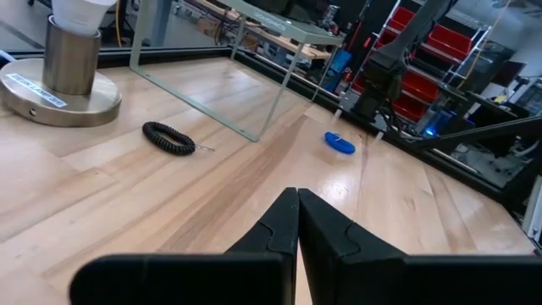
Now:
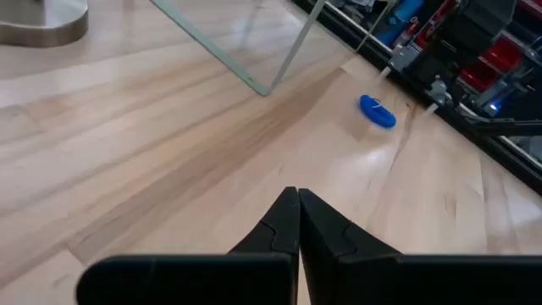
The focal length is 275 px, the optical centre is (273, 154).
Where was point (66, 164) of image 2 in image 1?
[140, 202]
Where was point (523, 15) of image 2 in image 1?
[428, 57]
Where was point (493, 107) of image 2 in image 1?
[429, 132]
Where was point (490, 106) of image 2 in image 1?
[427, 132]
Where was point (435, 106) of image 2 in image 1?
[381, 133]
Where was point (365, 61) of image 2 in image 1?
[320, 107]
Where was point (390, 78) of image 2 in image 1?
[343, 117]
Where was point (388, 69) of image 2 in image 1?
[339, 110]
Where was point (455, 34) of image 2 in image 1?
[382, 79]
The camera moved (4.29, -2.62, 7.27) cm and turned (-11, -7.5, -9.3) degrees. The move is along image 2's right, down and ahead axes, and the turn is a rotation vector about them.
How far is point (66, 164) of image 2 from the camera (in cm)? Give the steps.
Same point in image 1: (140, 202)
Lens distortion: small
With the camera's turn undone = (140, 202) rotated by (11, 7.5, 9.3) degrees = (181, 130)
Parallax in x = 181 - 66 = 115 px
Pixels from centre = 181 - 273 = -92 px
Depth = (focal length * move right - pixels from centre * move ahead) / parallax = (275 * 4.29 - (-92) * 7.27) / 115 = (1179.75 - (-668.84)) / 115 = 1848.59 / 115 = 16.1 cm
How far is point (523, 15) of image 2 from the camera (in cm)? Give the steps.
Same point in image 1: (428, 57)
Lens distortion: small
With the camera's turn undone = (428, 57) rotated by (11, 7.5, 9.3) degrees = (518, 15)
Parallax in x = 518 - 523 = -5 px, too small to triangulate
Estimated depth: about 288.5 cm
